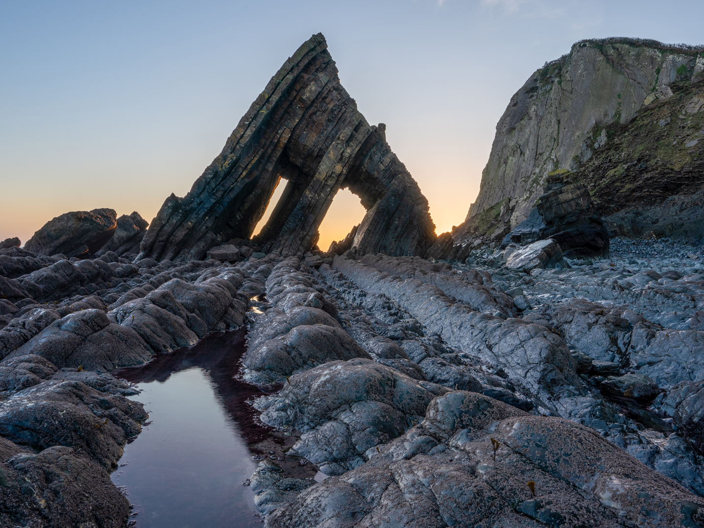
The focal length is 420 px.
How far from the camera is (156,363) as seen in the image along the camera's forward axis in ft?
33.4

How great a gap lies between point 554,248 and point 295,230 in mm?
22685

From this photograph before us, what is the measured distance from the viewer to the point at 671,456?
17.5ft

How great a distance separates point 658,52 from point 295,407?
47317mm

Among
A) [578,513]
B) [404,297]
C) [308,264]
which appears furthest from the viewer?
[308,264]

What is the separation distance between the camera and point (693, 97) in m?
31.7

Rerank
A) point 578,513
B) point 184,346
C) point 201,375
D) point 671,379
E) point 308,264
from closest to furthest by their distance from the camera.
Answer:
point 578,513 → point 671,379 → point 201,375 → point 184,346 → point 308,264

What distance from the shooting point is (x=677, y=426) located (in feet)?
20.9

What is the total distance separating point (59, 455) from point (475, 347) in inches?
342

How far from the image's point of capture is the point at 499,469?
12.0 ft

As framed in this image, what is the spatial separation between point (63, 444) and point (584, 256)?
24.5 m

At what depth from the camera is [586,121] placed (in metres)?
41.6

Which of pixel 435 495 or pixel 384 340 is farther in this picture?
pixel 384 340

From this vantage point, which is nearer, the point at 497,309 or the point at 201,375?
the point at 201,375

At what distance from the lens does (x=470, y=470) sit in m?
3.73

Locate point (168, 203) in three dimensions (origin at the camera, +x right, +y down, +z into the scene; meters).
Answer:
(-13.87, -4.60, 33.48)

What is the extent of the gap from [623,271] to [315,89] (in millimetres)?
26009

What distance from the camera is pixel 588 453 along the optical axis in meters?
3.80

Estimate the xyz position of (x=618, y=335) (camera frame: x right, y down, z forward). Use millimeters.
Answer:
(6190, 1654, 9303)

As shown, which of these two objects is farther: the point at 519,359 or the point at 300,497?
the point at 519,359

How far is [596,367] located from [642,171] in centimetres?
2899

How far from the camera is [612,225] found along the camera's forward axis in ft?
97.2

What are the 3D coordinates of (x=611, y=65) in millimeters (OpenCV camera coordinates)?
(26326, -20083, 40589)
